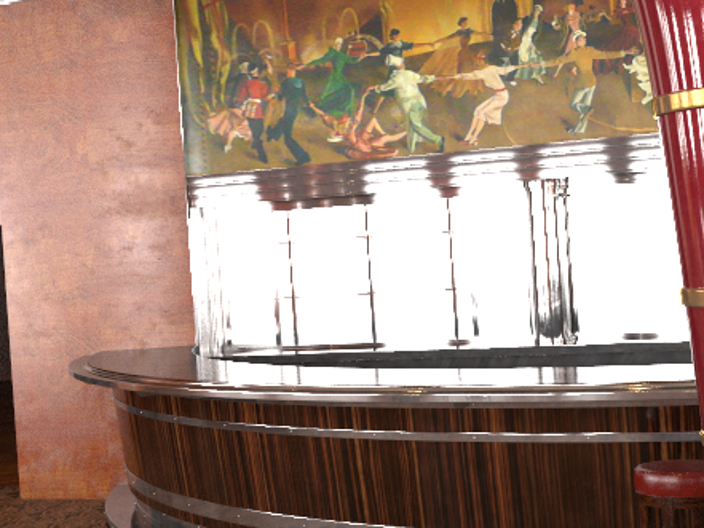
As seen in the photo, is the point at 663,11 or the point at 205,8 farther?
the point at 205,8

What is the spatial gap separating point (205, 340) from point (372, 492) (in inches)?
142

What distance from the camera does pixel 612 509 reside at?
20.0 ft

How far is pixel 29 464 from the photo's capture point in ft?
32.8

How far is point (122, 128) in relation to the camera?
976 centimetres

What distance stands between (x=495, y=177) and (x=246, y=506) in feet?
9.98

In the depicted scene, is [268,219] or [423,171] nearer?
[423,171]

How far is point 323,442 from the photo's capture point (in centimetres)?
669

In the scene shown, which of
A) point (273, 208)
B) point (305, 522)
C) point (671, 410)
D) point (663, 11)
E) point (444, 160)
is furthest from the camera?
point (273, 208)

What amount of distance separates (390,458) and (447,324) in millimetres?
3093

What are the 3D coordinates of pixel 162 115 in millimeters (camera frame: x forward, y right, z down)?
(9771, -1320, -1033)

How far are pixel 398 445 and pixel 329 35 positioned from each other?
3.85 metres

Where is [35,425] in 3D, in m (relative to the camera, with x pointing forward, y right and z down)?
(9.96, -2.26, 1.16)

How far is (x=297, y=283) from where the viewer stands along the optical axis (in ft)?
32.2

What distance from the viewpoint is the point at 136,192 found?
32.1 ft

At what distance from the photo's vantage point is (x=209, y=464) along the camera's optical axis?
7.32 m

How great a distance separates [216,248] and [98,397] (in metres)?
1.35

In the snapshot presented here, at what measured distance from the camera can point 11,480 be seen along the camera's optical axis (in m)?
11.2

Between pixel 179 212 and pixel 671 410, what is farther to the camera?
pixel 179 212

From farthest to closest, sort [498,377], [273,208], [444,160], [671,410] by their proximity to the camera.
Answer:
[273,208]
[444,160]
[498,377]
[671,410]

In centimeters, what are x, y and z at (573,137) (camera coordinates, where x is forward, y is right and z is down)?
(900, 136, -78)

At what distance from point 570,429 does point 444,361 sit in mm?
2987

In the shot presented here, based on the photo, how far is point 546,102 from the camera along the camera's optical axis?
9045 mm
